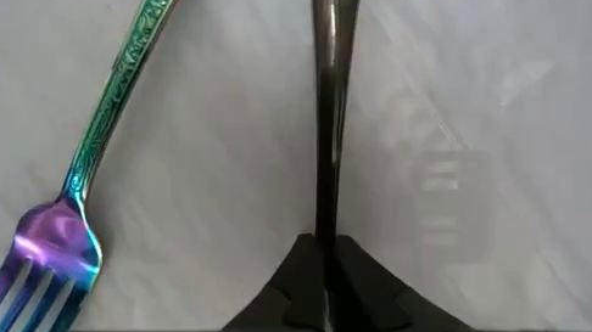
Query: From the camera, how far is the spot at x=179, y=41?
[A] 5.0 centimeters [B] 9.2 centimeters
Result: B
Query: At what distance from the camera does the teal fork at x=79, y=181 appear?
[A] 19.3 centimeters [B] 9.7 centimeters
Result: B
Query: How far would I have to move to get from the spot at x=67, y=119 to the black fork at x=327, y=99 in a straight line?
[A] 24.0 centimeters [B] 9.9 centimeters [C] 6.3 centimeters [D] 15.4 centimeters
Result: C
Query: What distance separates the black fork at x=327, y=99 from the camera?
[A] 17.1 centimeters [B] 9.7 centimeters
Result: B
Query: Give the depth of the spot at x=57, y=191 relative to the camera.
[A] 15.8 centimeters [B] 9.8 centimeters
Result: B
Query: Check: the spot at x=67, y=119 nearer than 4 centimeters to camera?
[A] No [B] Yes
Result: A
